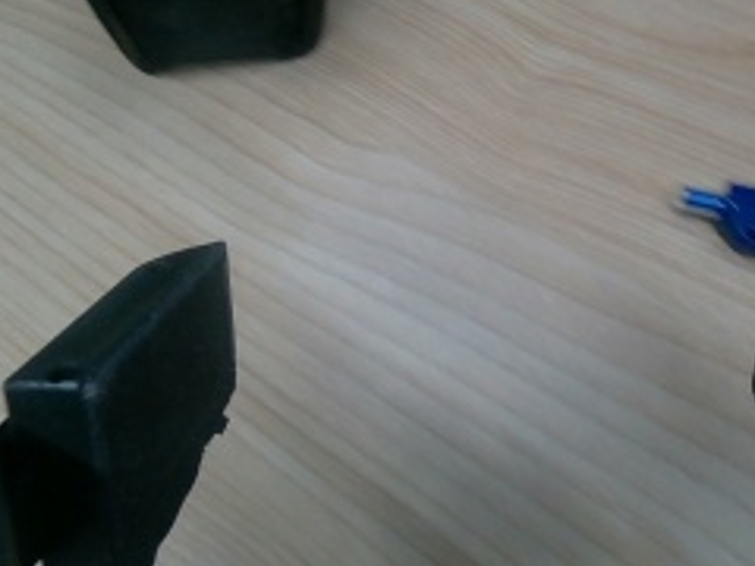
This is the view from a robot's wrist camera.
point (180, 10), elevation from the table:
1 inch
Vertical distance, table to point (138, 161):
0 inches
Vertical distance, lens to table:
5 inches
